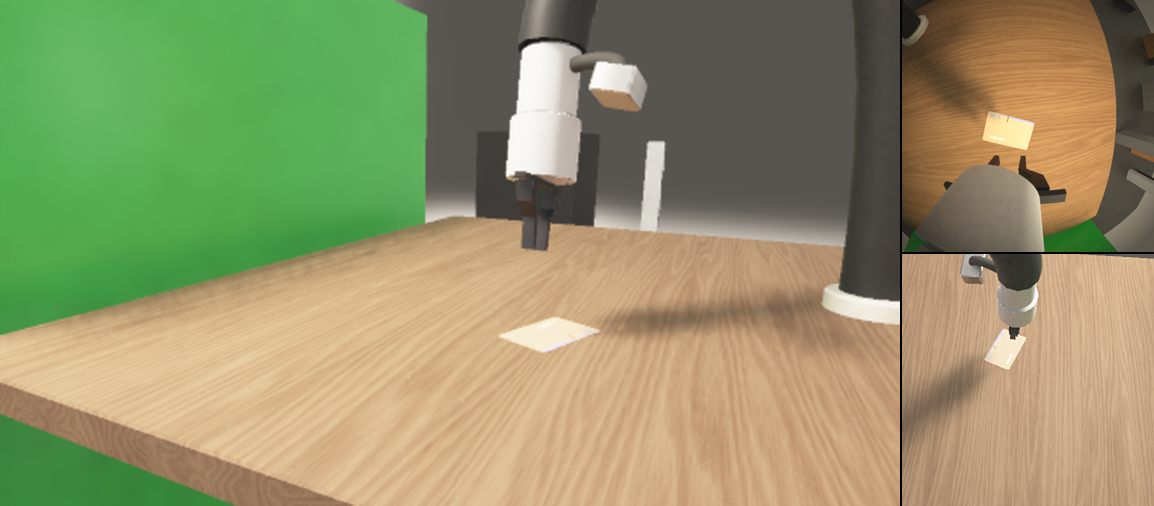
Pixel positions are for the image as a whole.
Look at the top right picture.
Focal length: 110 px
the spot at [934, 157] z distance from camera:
18.5 centimeters
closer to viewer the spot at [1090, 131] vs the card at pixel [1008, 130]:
the card at pixel [1008, 130]
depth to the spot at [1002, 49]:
17.8 centimeters
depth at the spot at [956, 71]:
16.9 centimeters
